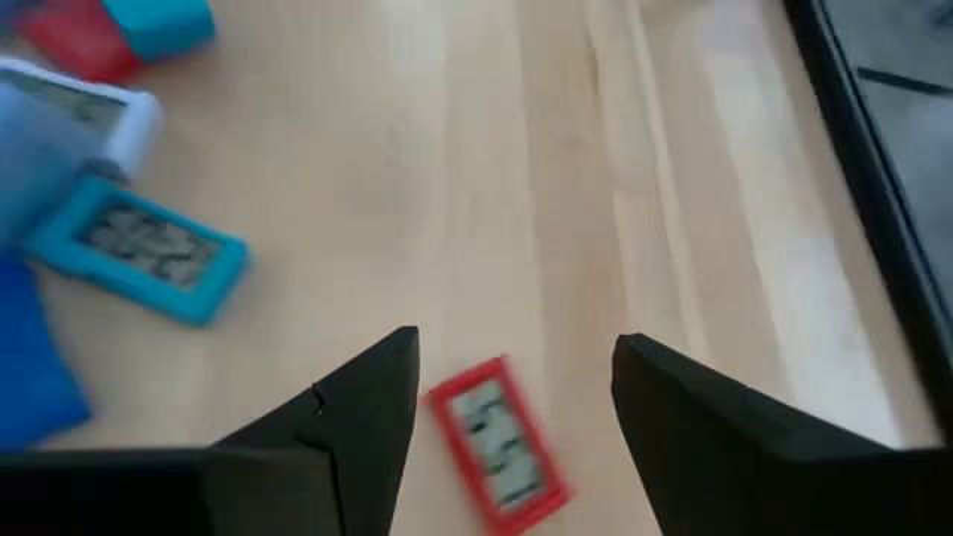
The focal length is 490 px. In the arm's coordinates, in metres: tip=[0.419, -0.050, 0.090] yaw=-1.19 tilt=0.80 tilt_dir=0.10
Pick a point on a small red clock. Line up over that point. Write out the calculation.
Small red clock: pixel (495, 445)
Where the gripper would land: (434, 400)
Offset right in the image ≈ 0.024 m
Offset up in the image ≈ -0.016 m
Image right, in the arm's axes = (cos(yaw), sin(yaw)) = (cos(-1.19), sin(-1.19)) = (0.372, -0.928)
Image up, in the arm's axes = (-sin(yaw), cos(yaw)) = (0.928, 0.372)
Move = offset right × image right + offset up × image up = 0.024 × (0.372, -0.928) + (-0.016) × (0.928, 0.372) = (-0.006, -0.028) m
Target = tip + move = (0.419, -0.050) + (-0.006, -0.028) = (0.413, -0.078) m
Distance to move = √((-0.006)² + (-0.028)²) = 0.029 m
Lined up already (within 0.02 m)? 0.029 ≥ 0.02, so no
